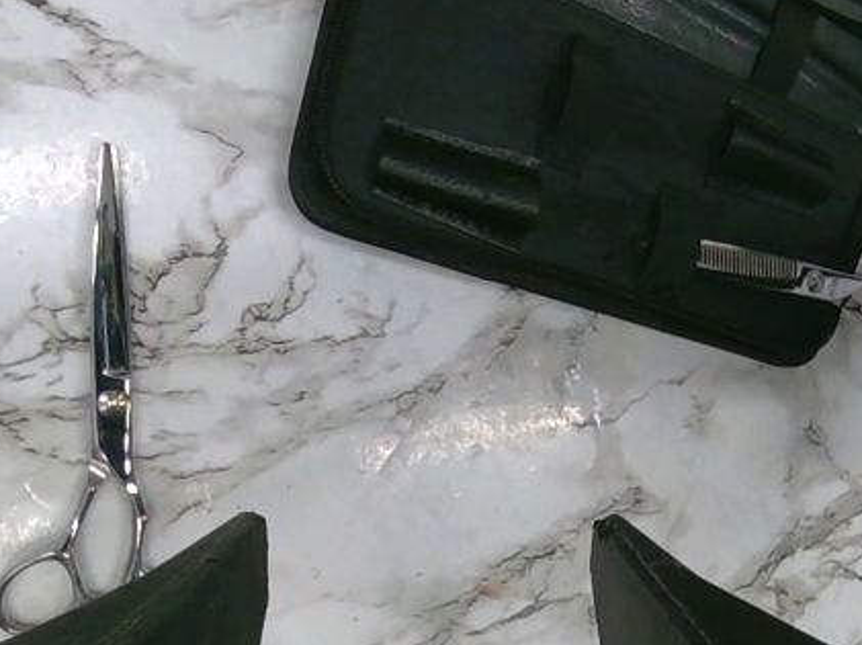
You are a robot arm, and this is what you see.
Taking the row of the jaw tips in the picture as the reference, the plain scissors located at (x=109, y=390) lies above it.
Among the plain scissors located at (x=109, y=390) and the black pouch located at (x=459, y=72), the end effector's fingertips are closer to the plain scissors.
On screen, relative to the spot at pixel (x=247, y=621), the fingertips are higher.
